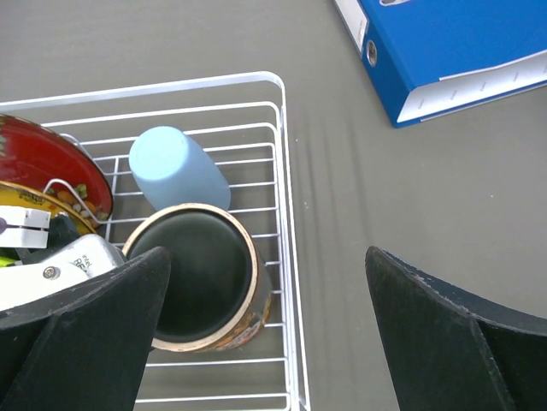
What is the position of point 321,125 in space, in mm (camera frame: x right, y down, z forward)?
(60, -102, 413)

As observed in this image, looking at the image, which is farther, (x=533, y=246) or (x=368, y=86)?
(x=368, y=86)

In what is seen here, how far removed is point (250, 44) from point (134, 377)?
0.462 m

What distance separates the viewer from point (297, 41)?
466 mm

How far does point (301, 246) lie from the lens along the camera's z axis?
0.361 meters

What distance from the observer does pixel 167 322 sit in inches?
8.85

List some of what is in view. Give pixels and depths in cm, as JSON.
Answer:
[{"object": "dark mug", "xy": [201, 288], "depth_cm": 23.2}]

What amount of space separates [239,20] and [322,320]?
1.414 ft

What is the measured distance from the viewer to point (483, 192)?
36.4 cm

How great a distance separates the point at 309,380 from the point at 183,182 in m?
0.217

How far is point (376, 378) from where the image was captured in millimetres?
311

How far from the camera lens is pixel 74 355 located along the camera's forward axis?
0.260ft

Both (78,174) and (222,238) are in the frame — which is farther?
(78,174)

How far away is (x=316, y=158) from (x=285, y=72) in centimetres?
13.8

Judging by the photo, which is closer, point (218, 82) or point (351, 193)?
point (218, 82)

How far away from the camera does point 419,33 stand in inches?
14.08

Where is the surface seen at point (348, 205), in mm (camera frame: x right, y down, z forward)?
(83, -3, 374)

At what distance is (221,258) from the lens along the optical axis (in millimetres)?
236
